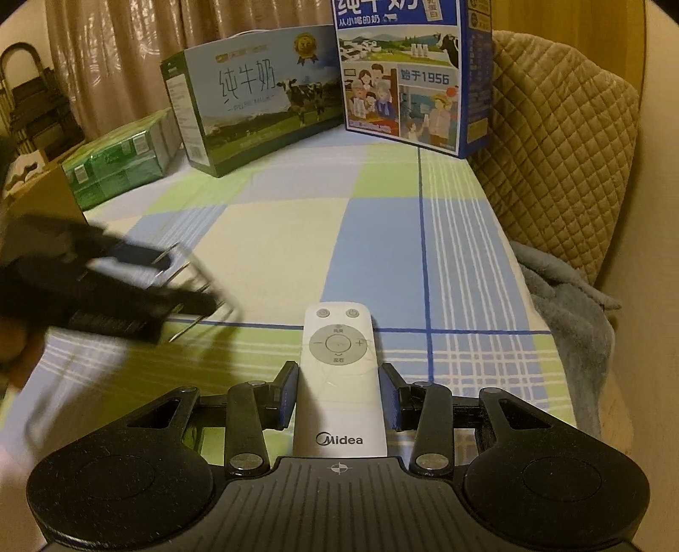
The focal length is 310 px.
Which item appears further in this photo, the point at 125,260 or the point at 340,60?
the point at 340,60

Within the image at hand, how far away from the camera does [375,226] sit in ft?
0.953

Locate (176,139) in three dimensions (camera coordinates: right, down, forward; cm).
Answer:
(-33.9, -32.4, 55.1)

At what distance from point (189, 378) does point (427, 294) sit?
177 mm

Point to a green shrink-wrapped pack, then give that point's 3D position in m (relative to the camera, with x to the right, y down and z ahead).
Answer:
(123, 165), at (-0.369, -0.220, 0.423)

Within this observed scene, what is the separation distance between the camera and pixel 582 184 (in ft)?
1.460

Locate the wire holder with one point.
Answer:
(200, 271)

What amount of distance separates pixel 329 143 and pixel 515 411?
1.564ft

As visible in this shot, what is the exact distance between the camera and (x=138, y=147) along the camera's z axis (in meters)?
0.414

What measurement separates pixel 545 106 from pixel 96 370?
688 millimetres

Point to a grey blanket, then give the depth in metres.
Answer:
(569,289), 0.490 metres

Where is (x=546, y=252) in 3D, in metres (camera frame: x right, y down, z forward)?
(0.431, -0.087, 0.552)

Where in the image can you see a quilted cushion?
(560, 149)

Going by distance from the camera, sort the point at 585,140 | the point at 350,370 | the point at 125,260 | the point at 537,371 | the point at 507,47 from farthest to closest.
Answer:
1. the point at 585,140
2. the point at 507,47
3. the point at 125,260
4. the point at 537,371
5. the point at 350,370

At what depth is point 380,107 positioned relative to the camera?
0.422 metres

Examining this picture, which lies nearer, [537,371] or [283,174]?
[537,371]

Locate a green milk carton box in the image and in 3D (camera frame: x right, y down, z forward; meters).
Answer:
(254, 97), at (-0.122, -0.288, 0.392)

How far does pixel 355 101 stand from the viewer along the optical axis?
447 millimetres

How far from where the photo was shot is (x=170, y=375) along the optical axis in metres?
0.196

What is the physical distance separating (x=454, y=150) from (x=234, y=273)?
32.5 centimetres

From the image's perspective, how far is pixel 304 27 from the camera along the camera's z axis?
37.2 cm

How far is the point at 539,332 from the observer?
0.617 ft
